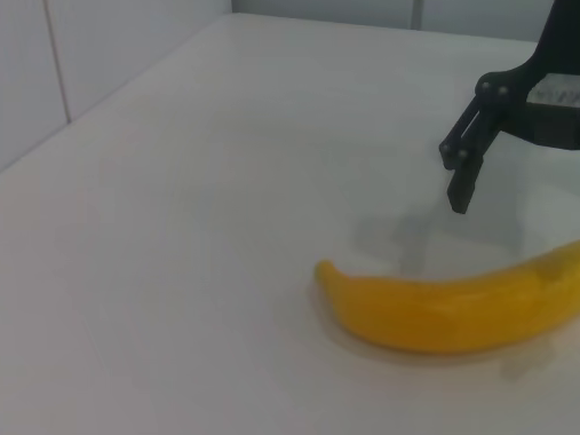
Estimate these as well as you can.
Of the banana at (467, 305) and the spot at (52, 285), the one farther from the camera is the spot at (52, 285).
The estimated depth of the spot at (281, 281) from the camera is 42.7 cm.
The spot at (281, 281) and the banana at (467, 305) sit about 11.6 cm from each other.
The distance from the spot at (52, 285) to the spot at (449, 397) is 24.1 cm.
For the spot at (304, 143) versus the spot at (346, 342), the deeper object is the spot at (304, 143).
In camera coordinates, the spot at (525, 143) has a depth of 57.2 cm.
